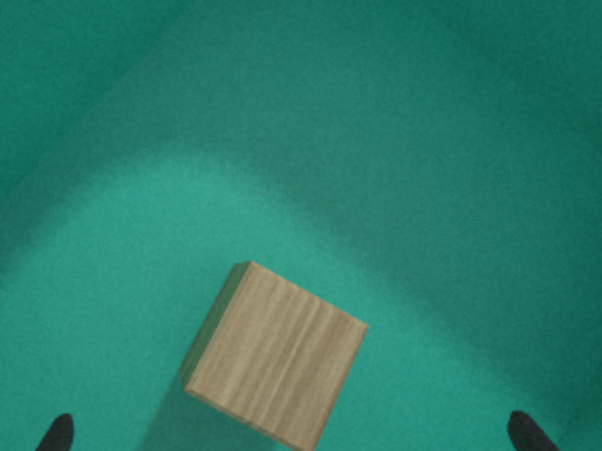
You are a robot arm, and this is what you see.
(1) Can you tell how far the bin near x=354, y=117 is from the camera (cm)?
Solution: 16.0 cm.
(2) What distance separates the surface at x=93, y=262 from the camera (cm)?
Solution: 13.7 cm.
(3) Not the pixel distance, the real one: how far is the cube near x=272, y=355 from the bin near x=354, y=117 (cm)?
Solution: 7.7 cm.
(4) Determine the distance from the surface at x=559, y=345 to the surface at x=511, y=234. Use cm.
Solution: 3.4 cm.
